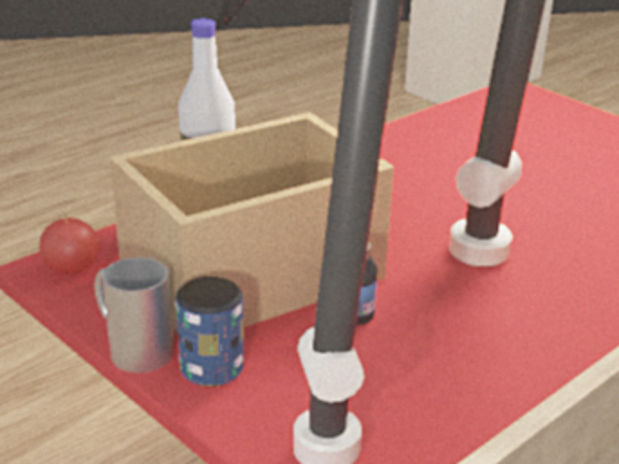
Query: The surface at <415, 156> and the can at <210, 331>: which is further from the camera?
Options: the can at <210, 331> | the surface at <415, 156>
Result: the surface at <415, 156>
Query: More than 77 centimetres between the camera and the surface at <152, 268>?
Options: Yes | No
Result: Yes
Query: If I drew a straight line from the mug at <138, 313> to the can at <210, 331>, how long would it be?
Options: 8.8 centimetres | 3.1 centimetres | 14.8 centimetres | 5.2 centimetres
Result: 8.8 centimetres
